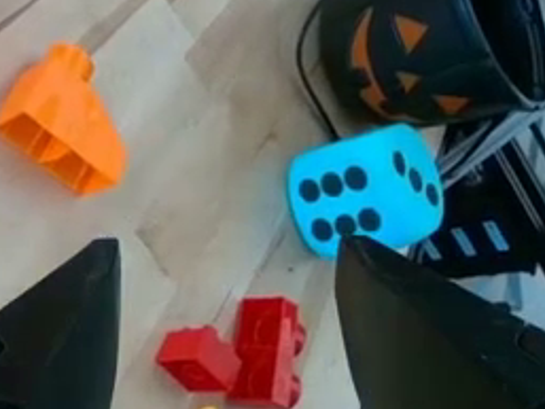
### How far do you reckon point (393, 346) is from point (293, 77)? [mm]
469 millimeters

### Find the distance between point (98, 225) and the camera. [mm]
365 millimeters

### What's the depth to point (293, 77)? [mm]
543 millimeters

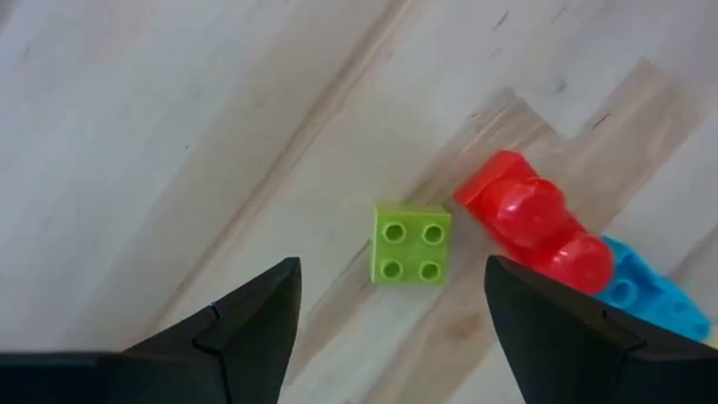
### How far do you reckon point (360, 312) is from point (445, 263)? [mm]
52 millimeters

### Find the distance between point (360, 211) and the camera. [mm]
176 millimeters

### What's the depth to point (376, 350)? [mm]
191 millimeters

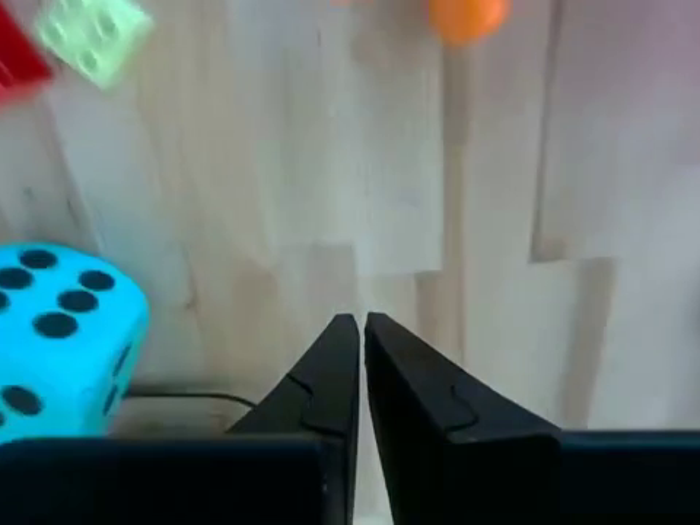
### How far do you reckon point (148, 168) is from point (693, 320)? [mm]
291 millimeters

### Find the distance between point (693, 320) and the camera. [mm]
259 millimeters

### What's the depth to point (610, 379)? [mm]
278 millimeters

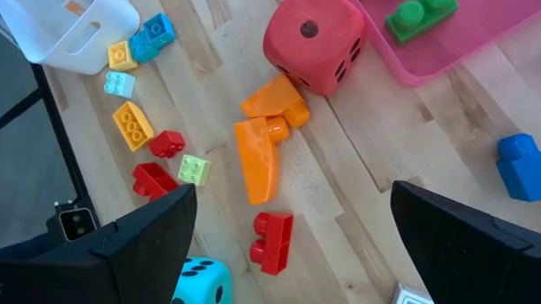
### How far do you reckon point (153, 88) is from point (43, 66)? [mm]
224 millimeters

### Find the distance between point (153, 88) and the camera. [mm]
409 millimeters

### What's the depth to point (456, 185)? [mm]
293 millimeters

